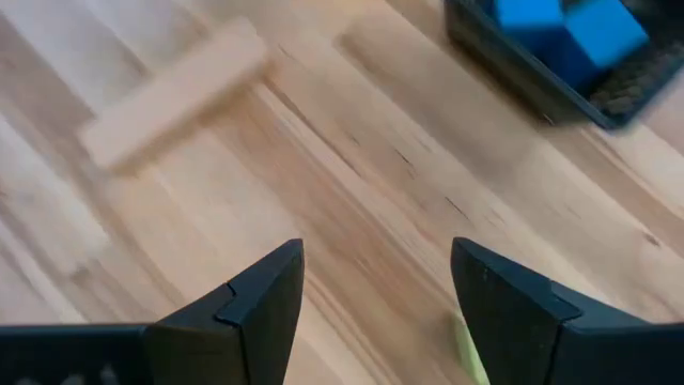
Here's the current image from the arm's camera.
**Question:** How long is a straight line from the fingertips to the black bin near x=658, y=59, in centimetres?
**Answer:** 18.7cm

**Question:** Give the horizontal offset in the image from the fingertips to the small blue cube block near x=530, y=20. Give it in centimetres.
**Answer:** 8.1cm to the right

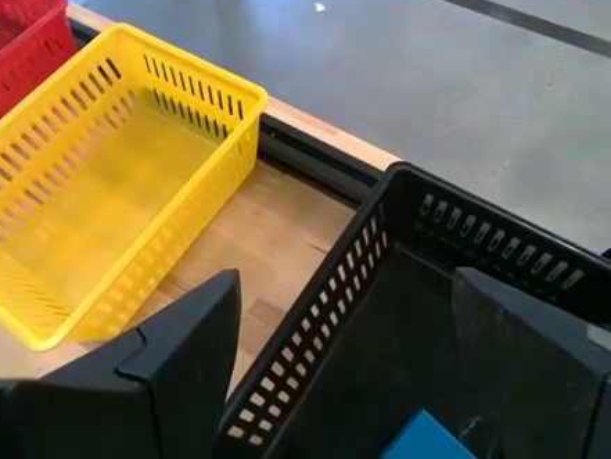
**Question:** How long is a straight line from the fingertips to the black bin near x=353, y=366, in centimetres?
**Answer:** 11.9cm

